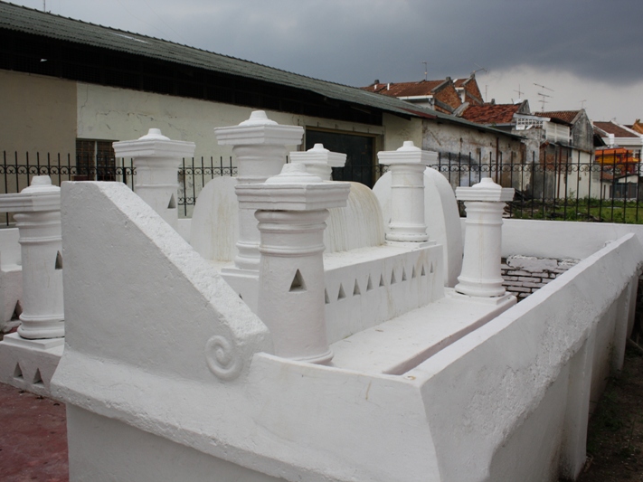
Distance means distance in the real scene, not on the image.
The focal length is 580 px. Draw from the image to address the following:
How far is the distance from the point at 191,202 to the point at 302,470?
1081 cm

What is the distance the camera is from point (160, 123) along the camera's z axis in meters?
12.0

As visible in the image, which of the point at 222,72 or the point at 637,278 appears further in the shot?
the point at 222,72

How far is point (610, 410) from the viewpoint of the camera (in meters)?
5.19

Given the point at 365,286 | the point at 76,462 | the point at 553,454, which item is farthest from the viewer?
the point at 365,286

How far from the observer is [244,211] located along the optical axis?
4.23 m

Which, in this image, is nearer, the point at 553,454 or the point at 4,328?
the point at 553,454

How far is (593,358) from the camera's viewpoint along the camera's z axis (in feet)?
15.2

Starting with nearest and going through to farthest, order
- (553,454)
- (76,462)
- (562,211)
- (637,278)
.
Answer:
(76,462), (553,454), (637,278), (562,211)

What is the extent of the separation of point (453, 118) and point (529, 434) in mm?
17057

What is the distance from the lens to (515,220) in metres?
9.05

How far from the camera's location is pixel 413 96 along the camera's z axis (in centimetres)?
2854

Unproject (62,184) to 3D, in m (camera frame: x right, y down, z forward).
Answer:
(-1.29, -0.28, 2.89)

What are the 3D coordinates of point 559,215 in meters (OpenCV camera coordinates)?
(5.09, -0.54, 12.47)

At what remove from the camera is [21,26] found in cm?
947

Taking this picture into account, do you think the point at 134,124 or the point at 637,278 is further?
the point at 134,124

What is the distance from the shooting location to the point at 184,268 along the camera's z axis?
2388 mm

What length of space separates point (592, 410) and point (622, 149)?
91.9 feet

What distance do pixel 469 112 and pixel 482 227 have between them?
77.5 ft

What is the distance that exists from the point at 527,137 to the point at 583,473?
20980 millimetres

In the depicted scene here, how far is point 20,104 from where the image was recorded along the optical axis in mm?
10010

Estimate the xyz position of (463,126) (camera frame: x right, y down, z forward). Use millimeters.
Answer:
(4743, -3839, 19448)

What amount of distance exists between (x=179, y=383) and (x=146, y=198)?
301 cm
